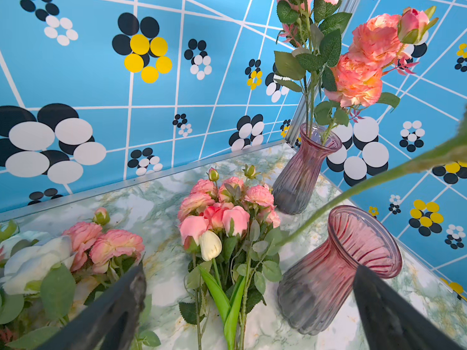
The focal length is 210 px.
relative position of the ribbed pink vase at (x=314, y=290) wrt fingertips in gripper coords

Right 10.8cm, down 23.7cm, forward 14.7cm.

